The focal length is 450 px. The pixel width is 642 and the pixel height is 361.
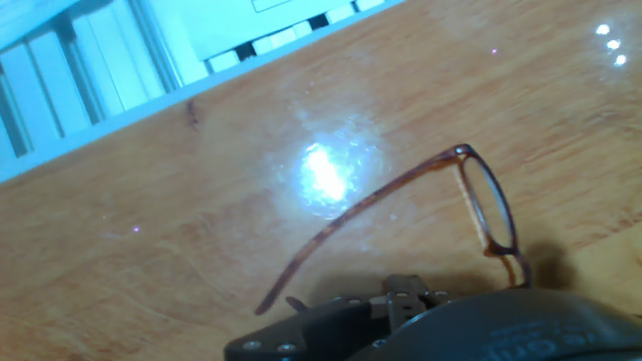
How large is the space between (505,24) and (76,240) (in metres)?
0.26

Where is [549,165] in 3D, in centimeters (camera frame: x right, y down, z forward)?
(12.1, -0.9, 24.8)

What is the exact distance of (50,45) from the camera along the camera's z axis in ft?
0.85

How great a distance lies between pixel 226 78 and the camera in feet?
0.84

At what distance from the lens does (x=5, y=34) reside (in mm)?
259

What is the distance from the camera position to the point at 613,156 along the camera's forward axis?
0.814 ft

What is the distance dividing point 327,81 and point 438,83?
0.204 feet

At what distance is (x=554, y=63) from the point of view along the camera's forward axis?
0.833 feet

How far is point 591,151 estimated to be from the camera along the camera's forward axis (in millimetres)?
249

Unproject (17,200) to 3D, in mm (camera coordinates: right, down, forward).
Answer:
(-169, 10, 248)

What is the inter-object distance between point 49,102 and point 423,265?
0.744 feet

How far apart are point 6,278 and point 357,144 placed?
0.20 metres

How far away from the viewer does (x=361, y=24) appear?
0.26 metres

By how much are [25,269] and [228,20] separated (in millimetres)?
175

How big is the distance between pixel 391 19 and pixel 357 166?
86 millimetres

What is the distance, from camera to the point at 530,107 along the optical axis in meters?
0.25

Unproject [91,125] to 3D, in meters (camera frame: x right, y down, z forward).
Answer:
(-0.131, -0.032, 0.254)

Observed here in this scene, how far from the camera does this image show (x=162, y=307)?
241 millimetres
